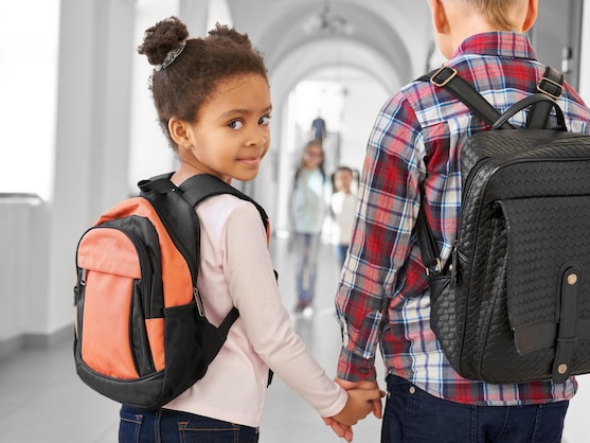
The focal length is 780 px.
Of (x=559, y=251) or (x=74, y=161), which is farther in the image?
(x=74, y=161)

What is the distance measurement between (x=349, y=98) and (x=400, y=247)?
995 inches

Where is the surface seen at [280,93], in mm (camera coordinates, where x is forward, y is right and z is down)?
(20201, -382, -3288)

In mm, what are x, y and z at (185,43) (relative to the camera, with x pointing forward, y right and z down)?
(1503, -209, -340)

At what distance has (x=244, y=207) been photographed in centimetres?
139

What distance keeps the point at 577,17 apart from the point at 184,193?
9.21 feet

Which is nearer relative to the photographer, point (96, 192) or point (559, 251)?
point (559, 251)

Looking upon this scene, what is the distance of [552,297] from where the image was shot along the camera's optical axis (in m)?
1.21

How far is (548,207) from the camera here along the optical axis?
3.95 feet

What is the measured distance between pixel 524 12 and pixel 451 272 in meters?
0.53

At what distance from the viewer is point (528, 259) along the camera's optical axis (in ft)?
3.90

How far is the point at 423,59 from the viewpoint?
11300 millimetres

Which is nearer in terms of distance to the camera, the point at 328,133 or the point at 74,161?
the point at 74,161

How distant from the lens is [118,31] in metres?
7.24

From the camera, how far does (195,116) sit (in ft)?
4.86

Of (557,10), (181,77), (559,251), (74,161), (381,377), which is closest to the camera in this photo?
(559,251)

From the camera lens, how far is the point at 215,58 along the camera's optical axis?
1471 millimetres

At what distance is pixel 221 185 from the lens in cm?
143

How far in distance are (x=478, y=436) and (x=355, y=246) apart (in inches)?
15.7

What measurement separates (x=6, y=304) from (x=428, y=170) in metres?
4.45

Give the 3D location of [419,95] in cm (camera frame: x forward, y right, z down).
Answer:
(135, 21, -22)

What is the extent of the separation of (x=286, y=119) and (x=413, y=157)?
69.3 ft

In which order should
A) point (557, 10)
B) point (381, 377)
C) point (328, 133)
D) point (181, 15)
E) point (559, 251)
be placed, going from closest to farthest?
1. point (559, 251)
2. point (557, 10)
3. point (381, 377)
4. point (181, 15)
5. point (328, 133)
